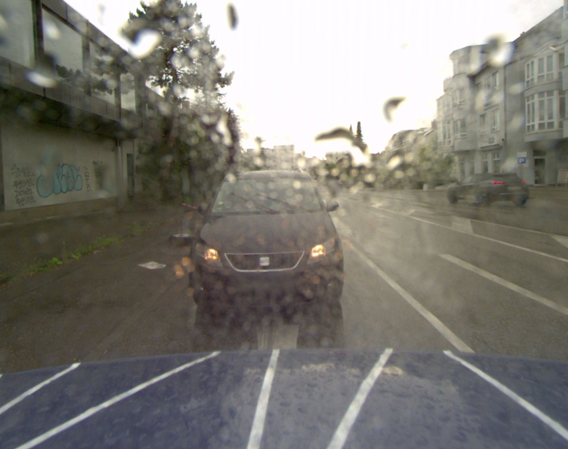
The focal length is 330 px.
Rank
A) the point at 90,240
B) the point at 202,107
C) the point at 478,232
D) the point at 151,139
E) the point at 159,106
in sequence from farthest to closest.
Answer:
the point at 202,107
the point at 159,106
the point at 151,139
the point at 478,232
the point at 90,240

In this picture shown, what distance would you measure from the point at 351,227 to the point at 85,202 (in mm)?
11130

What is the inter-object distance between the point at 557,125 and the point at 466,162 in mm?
11450

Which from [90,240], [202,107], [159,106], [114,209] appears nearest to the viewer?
[90,240]

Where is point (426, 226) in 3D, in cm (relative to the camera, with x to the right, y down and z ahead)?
(449, 0, 1071)

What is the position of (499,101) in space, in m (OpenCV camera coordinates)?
(16.04, -9.21, 24.18)

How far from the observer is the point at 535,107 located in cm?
2242

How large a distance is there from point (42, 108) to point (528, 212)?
56.7ft

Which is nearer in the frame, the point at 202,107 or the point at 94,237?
the point at 94,237

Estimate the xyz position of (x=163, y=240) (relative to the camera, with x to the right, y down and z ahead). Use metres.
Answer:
(-3.35, 0.41, 9.35)

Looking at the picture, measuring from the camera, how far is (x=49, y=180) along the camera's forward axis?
11794 mm

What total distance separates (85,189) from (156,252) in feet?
28.5

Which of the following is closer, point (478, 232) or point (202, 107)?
point (478, 232)

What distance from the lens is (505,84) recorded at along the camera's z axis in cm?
2308

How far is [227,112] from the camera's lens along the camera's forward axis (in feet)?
94.1

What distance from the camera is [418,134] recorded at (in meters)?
59.4

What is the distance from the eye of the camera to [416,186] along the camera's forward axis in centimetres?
3952

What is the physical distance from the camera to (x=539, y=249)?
7228 mm

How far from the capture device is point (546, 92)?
20262 mm

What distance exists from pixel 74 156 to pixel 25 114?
409 cm

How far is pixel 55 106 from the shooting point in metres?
10.0

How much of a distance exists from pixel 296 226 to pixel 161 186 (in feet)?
54.0

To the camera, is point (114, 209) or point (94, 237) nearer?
point (94, 237)
